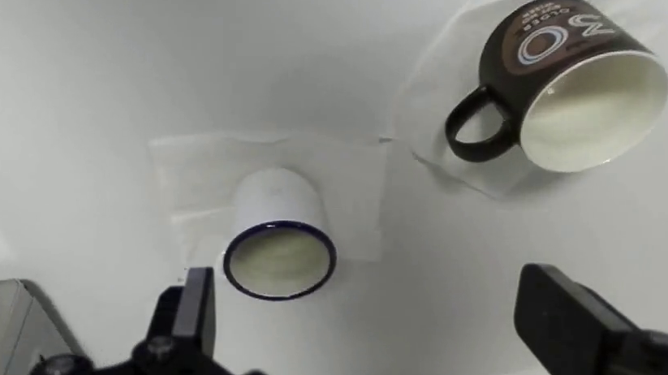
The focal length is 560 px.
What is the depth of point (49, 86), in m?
0.430
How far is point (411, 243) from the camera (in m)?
0.551
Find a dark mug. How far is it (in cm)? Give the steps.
Pixel: (599, 83)
Edge pixels: (480, 57), (639, 140)
Size in the image = √((639 - 480)² + (140 - 57)²) = 179 px
True size ≈ 11.8 cm
Distance from the camera = focal length × true size / size in the image = 560 × 11.8 / 179 = 36.9 cm
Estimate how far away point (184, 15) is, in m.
0.394
